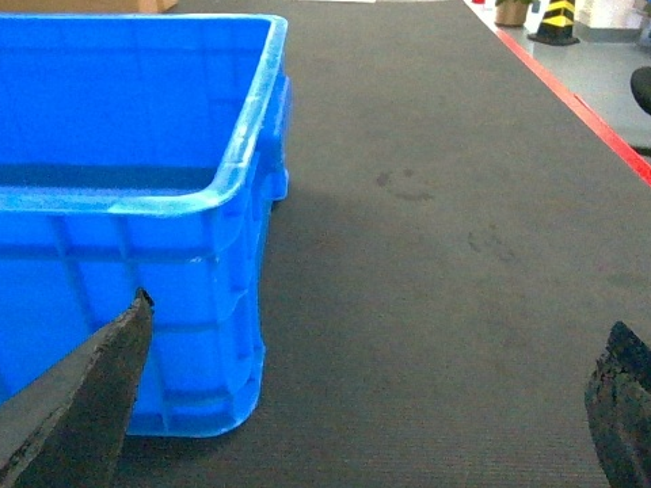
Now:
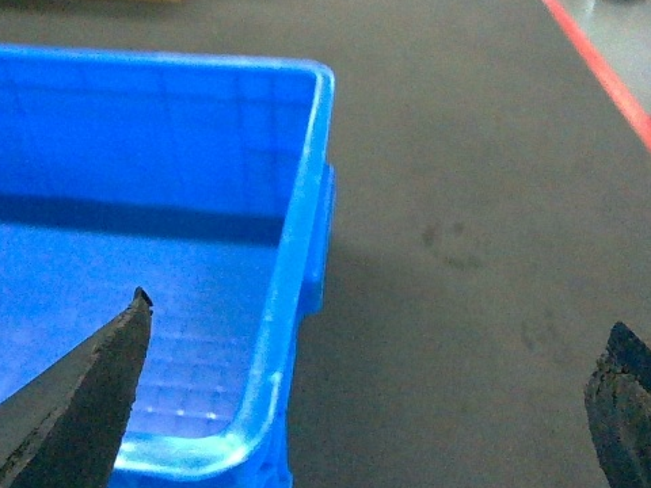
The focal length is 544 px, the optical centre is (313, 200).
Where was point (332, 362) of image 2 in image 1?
[298, 269]
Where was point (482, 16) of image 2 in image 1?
[424, 29]
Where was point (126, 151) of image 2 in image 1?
[100, 108]
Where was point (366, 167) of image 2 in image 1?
[323, 136]
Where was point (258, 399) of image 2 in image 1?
[229, 175]
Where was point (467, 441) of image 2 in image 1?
[423, 316]
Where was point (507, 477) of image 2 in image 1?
[460, 338]
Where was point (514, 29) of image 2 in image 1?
[453, 37]
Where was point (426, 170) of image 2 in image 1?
[378, 136]
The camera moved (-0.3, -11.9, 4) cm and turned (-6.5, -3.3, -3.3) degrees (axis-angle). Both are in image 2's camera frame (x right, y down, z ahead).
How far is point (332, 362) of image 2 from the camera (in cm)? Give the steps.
Same point in image 1: (298, 269)
Lens distortion: small
Without the rotation = (298, 269) rotated by (6.5, 3.3, 3.3) degrees = (327, 207)
Parallax in y = 207 - 362 = -155 px
Pixels from centre = 207 - 200 = 7 px
Depth = (focal length × move down - pixels from centre × move ahead) / parallax = (544 × (-11.9) - 7 × 4) / (-155) = (-6473.6 - 28) / (-155) = -6501.6 / (-155) = 41.9 cm
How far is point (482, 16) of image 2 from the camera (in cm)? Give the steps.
Same point in image 1: (424, 29)
Lens distortion: small
Without the rotation = (424, 29) rotated by (6.5, 3.3, 3.3) degrees = (475, -37)
Parallax in y = -37 - 16 = -53 px
Pixels from centre = -37 - 200 = -237 px
Depth = (focal length × move down - pixels from centre × move ahead) / parallax = (544 × (-11.9) - (-237) × 4) / (-53) = (-6473.6 - (-948)) / (-53) = -5525.6 / (-53) = 104.3 cm
